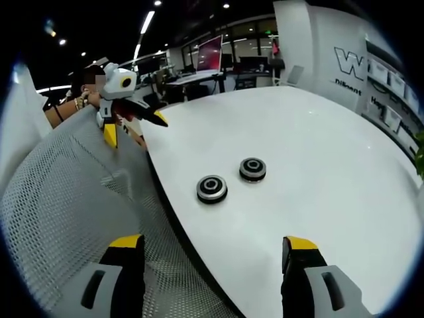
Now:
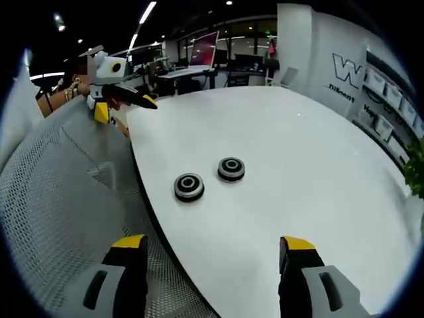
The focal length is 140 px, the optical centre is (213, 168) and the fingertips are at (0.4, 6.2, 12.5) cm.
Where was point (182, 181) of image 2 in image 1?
[205, 183]
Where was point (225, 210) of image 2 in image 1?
[250, 210]
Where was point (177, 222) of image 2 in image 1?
[201, 224]
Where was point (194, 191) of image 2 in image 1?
[218, 192]
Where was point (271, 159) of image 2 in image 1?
[290, 157]
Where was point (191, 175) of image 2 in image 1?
[214, 177]
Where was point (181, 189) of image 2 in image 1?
[204, 192]
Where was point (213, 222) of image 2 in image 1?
[238, 223]
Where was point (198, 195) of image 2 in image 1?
[221, 197]
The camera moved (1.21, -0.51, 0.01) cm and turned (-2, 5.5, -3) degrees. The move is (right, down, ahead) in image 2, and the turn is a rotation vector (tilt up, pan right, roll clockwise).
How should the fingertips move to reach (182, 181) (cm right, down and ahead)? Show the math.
In image 1: (205, 183)
Lens distortion: small
Without the rotation = (205, 183) rotated by (2, -5.5, 3) degrees = (191, 177)
Disparity in x = 191 − 182 = 9 px, too small to triangulate
Estimated depth ≈ 19.6 cm
Right of the camera ≈ -4.5 cm
Down from the camera ≈ 1.8 cm
From the fingertips = (right, down, depth) − fingertips = (-4.5, 1.8, 19.6) − (0.4, 6.2, 12.5) = (-4.9, -4.4, 7.1) cm
Between the fingers? no
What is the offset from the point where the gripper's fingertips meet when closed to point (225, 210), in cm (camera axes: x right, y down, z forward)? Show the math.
In image 1: (250, 210)
Lens distortion: small
Without the rotation = (250, 210) rotated by (2, -5.5, 3) degrees = (234, 205)
Disparity in x = 234 − 225 = 9 px, too small to triangulate
Estimated depth ≈ 18.4 cm
Right of the camera ≈ 1.6 cm
Down from the camera ≈ 5.7 cm
From the fingertips = (right, down, depth) − fingertips = (1.6, 5.7, 18.4) − (0.4, 6.2, 12.5) = (1.2, -0.5, 5.9) cm
Between the fingers? no
